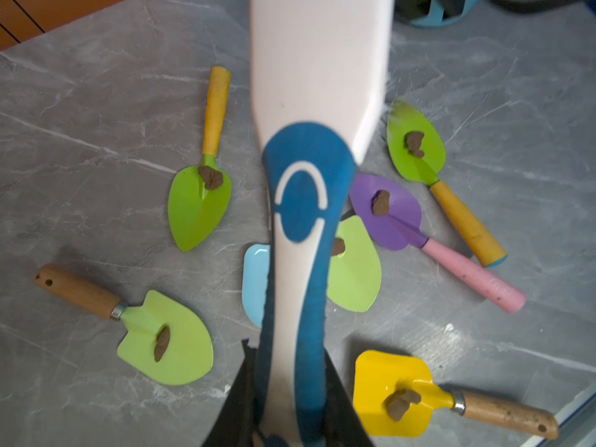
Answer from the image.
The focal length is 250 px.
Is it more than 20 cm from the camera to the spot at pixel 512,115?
yep
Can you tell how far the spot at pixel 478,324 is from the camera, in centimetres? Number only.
29.1
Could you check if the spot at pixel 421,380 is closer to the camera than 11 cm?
nope
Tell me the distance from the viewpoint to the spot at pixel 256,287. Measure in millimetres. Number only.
271
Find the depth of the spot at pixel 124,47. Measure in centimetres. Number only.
33.7
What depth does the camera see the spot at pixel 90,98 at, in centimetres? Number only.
31.8
